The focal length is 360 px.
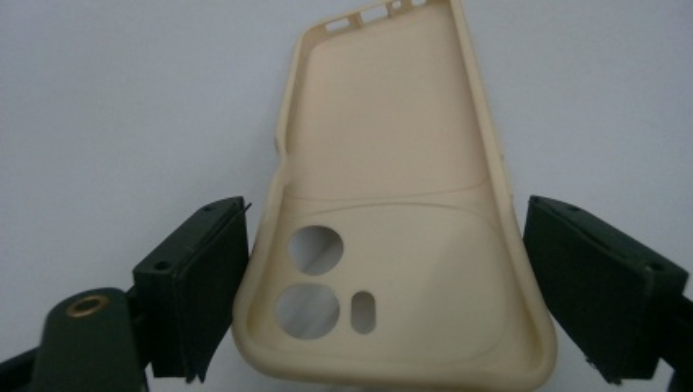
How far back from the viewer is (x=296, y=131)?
0.155 m

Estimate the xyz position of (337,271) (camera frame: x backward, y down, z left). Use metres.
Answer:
(-0.095, 0.020, 0.003)

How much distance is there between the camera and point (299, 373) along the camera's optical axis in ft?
0.256

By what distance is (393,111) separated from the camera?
147 mm

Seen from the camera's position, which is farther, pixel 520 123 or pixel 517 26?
pixel 517 26

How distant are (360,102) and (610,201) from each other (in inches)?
4.26

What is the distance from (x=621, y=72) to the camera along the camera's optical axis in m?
0.167

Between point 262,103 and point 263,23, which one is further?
point 263,23

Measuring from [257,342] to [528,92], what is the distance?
6.24 inches

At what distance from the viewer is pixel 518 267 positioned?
0.086 metres

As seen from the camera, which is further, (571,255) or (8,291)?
(8,291)

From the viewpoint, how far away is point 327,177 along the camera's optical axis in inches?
4.96

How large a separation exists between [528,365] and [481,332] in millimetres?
11

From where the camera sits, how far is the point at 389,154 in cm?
12.7

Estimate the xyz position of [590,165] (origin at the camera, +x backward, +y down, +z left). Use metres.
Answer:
(-0.144, -0.013, -0.100)

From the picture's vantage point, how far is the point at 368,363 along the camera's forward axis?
7.8cm

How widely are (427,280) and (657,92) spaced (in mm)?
155

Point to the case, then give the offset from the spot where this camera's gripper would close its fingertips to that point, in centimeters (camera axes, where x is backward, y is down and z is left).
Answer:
[393, 123], offset (-2.7, -3.6, -0.9)
